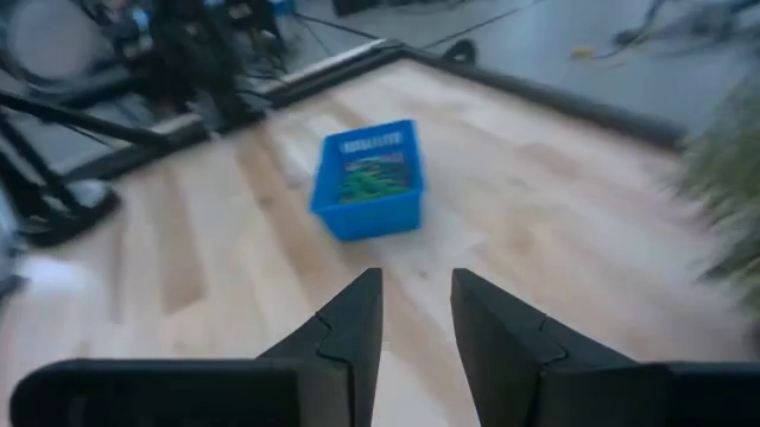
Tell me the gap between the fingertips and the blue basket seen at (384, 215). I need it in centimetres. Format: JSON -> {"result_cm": 28.1}
